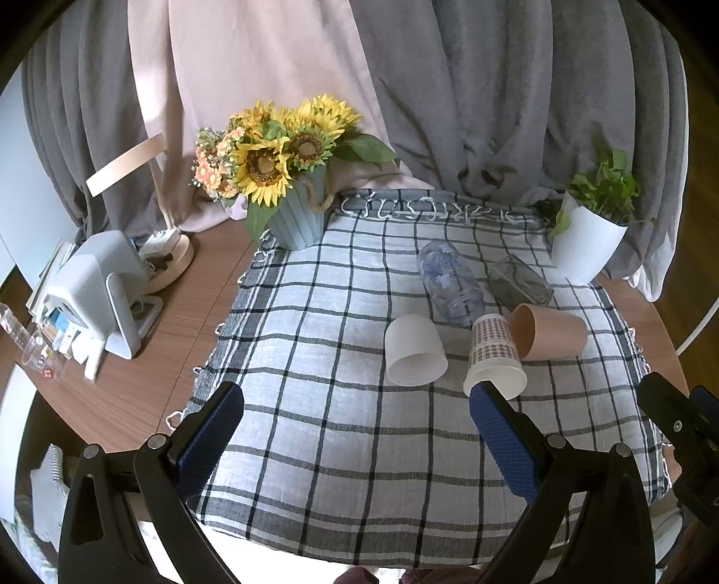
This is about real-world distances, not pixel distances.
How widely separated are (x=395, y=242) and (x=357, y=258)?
8.5cm

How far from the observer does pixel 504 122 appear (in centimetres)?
37.4

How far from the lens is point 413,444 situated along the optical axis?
0.880 ft

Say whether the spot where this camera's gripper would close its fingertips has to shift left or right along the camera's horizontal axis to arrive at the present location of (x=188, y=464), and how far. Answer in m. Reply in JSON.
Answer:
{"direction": "left", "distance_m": 0.049}

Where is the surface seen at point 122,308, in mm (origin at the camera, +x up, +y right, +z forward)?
(-6, -366, 317)

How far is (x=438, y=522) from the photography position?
0.674 feet

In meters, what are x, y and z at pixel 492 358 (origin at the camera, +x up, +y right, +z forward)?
(-0.056, 0.144, 0.262)

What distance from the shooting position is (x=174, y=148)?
48.9cm

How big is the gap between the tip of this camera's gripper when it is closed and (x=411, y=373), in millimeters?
185

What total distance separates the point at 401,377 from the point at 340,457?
113 mm

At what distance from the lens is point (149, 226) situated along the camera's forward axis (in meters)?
0.61

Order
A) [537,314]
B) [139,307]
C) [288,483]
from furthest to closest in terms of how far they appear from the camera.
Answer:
[139,307], [537,314], [288,483]

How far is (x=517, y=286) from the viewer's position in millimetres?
410

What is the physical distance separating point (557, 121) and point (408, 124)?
12.93 inches

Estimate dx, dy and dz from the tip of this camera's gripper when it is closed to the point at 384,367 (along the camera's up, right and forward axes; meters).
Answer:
(-0.043, 0.035, 0.206)

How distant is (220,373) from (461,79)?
60.8 cm

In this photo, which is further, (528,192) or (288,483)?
(528,192)

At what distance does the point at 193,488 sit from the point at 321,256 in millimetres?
453

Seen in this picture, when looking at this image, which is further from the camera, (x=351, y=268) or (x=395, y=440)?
(x=351, y=268)

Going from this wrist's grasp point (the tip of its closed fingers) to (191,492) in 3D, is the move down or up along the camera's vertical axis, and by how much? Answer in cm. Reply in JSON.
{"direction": "down", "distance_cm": 2.1}

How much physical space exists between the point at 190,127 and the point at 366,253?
541mm

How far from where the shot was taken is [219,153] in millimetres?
303

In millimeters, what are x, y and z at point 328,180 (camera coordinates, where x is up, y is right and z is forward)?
(214, -47, 439)

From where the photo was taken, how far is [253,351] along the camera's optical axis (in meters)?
0.36

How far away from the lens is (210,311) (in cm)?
42.7

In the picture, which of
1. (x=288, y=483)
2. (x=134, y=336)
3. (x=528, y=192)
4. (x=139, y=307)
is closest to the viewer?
(x=288, y=483)

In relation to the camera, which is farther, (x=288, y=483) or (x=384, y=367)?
(x=384, y=367)
